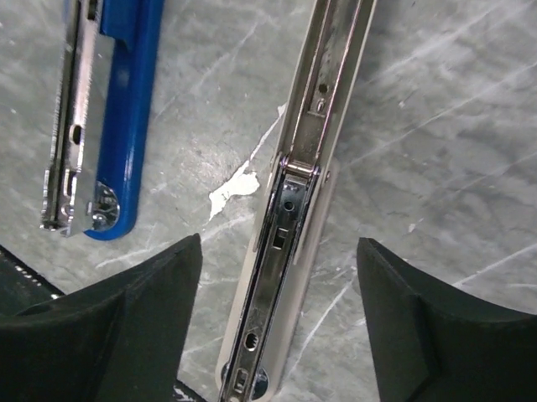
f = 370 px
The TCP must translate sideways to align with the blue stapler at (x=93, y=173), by 92 millimeters to the left.
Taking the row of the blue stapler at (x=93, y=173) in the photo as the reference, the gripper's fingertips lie below it.
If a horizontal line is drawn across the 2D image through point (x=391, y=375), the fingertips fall above it.
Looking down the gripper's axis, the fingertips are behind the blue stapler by 41 millimeters.
